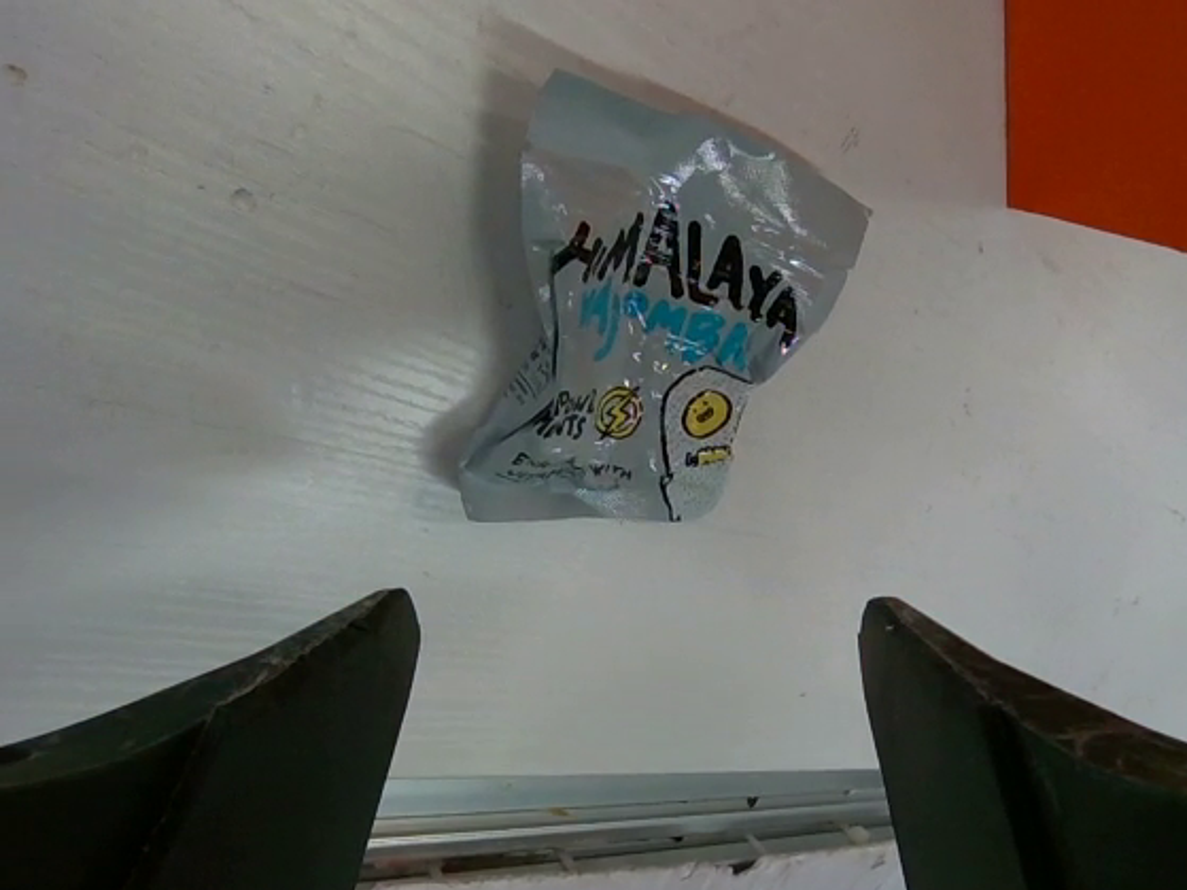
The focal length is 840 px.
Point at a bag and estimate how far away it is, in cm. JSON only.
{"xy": [691, 249], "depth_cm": 18.4}
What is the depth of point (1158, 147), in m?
0.201
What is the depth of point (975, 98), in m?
0.226
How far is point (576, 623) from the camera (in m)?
0.238
